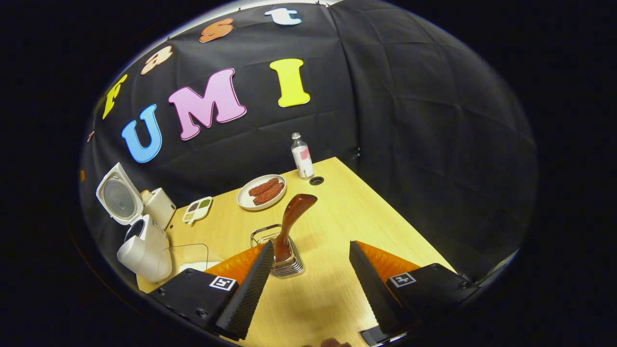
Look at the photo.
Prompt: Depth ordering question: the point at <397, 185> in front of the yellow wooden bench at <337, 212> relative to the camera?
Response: no

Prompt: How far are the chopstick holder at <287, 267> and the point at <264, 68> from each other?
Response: 86.3 centimeters

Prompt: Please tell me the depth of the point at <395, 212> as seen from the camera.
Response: 34.2 centimeters

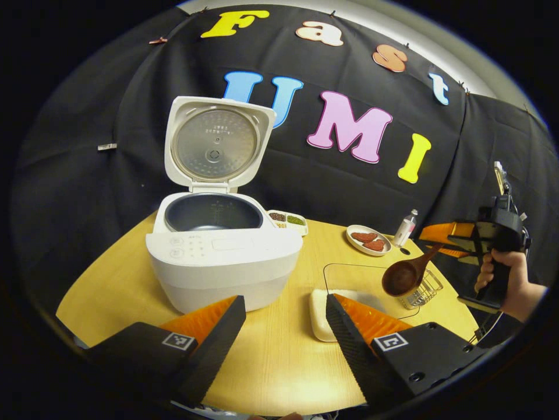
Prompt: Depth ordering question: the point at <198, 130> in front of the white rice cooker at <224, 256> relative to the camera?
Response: no

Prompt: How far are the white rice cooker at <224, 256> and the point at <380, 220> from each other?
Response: 87.6 centimeters

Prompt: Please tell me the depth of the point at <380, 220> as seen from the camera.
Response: 85.7 centimeters

